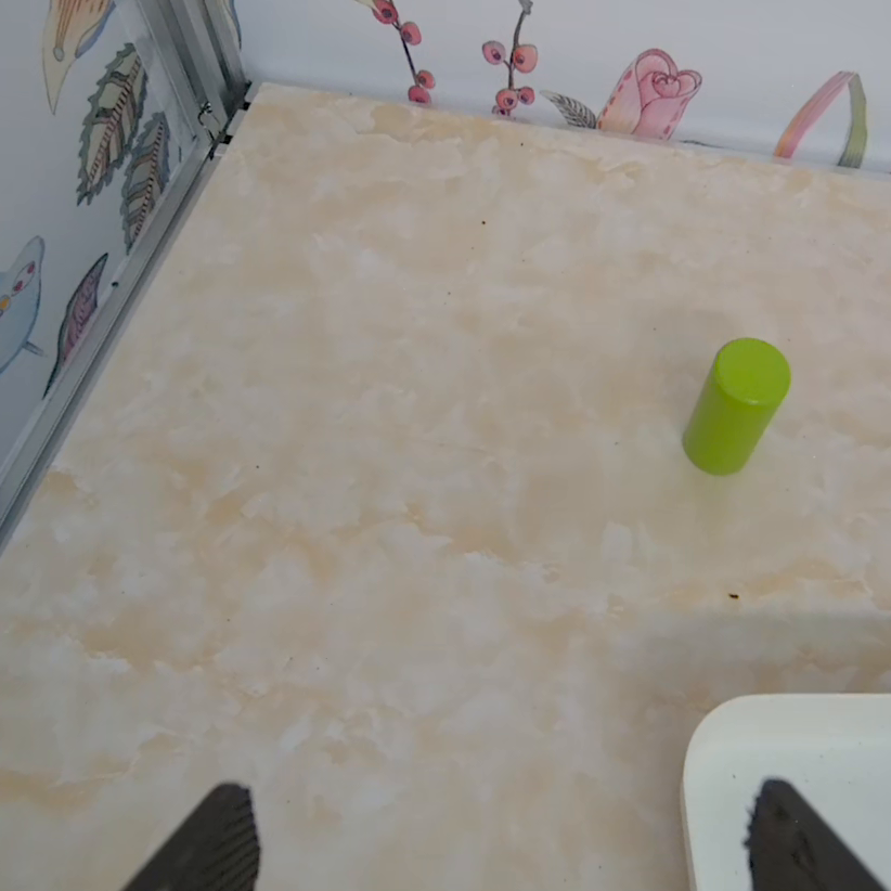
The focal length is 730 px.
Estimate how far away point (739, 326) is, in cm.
36.0
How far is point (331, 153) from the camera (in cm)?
41.8
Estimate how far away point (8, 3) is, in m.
0.332
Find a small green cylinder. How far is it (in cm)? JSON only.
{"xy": [750, 372], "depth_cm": 27.8}
